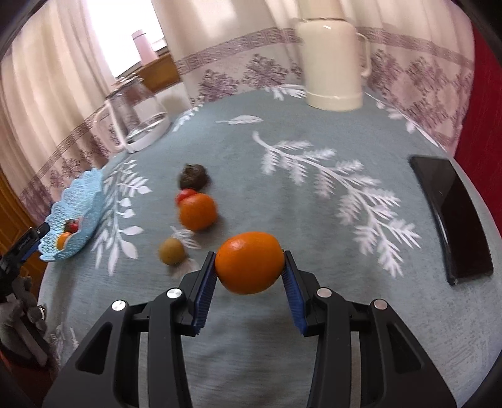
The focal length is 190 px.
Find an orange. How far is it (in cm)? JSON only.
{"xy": [250, 260], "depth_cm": 9.7}
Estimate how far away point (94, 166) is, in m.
0.654
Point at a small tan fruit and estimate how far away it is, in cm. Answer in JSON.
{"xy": [171, 251], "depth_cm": 16.6}
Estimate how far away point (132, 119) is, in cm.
41.8
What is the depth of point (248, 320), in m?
0.125
